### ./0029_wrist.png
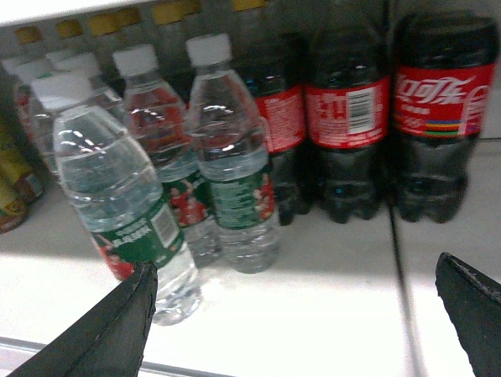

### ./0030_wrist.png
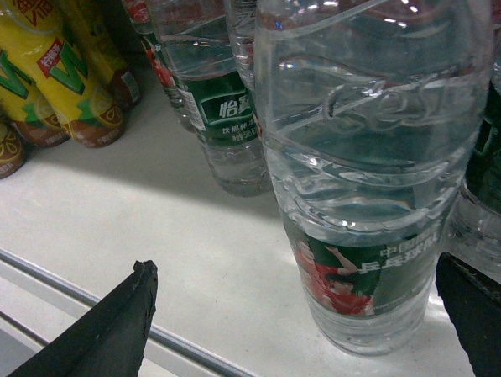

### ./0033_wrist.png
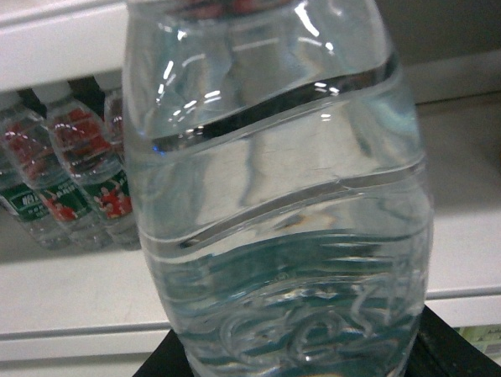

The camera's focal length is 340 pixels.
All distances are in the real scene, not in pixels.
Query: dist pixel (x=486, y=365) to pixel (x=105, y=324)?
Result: Around 38.2 cm
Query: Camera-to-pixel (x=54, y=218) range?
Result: Around 44.6 cm
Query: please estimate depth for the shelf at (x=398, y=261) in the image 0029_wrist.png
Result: Around 32.5 cm
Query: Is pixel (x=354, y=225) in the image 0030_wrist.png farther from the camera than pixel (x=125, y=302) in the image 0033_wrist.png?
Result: No
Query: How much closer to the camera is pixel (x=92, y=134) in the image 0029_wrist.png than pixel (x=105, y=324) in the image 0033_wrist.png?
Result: 14.1 cm
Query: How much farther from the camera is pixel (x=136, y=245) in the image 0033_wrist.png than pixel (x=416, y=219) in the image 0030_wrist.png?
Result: 34.6 cm
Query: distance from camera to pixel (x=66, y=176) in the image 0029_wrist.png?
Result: Around 22.7 cm
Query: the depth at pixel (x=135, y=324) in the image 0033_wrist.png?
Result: Around 35.6 cm
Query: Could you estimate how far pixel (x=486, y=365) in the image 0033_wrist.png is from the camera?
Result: Around 6.0 cm
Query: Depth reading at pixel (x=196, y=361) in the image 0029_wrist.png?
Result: Around 27.8 cm
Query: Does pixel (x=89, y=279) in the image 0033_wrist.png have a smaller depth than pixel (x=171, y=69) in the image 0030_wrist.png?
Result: No
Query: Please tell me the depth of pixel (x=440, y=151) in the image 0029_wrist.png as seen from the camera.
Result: Around 29.7 cm
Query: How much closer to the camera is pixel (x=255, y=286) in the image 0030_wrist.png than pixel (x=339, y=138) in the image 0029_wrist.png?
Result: 8.3 cm
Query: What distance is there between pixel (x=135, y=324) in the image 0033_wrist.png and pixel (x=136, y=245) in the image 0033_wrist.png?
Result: Around 11.1 cm
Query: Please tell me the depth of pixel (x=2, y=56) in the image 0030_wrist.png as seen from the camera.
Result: Around 34.9 cm
